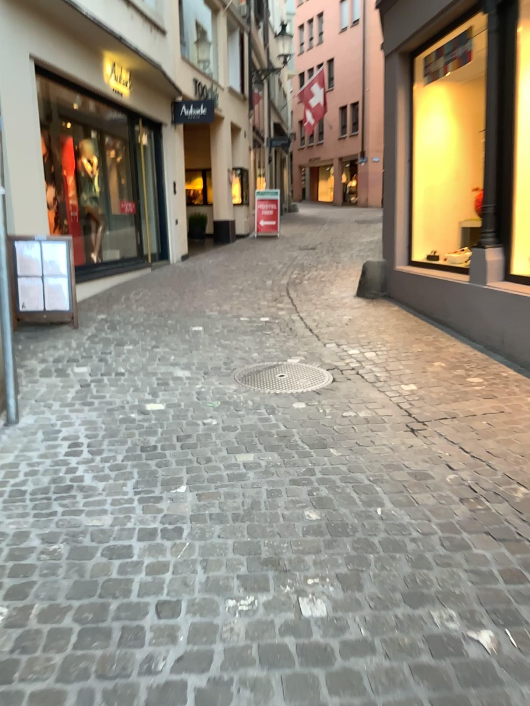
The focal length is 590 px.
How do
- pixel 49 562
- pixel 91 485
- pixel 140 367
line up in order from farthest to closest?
pixel 140 367
pixel 91 485
pixel 49 562

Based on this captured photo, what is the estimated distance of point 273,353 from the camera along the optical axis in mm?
4680

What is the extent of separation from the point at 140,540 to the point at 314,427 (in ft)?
4.41

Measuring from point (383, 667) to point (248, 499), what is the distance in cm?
99

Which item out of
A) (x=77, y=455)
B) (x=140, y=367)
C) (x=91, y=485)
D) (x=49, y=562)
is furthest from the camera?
(x=140, y=367)

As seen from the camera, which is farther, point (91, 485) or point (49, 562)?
point (91, 485)

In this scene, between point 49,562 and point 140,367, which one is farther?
point 140,367

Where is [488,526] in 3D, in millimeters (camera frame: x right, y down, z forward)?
(869, 702, 2287)

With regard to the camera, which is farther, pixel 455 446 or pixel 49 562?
pixel 455 446

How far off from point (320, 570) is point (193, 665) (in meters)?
0.56

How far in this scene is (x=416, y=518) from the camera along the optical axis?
2330 millimetres

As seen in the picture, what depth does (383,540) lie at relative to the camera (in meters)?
2.17

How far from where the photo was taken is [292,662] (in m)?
1.60

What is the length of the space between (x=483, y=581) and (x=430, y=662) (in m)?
0.45

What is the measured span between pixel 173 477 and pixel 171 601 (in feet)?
2.77

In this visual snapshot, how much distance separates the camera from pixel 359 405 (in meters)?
3.60

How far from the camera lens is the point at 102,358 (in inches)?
173

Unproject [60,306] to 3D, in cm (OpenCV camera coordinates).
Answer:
(-163, -31, 476)

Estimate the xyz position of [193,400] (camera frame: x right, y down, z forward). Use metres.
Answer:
(-0.43, 0.33, 3.62)

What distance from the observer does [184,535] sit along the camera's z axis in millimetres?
2193

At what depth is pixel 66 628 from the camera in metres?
1.72

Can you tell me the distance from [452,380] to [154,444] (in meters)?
2.13

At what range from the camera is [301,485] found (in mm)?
2590
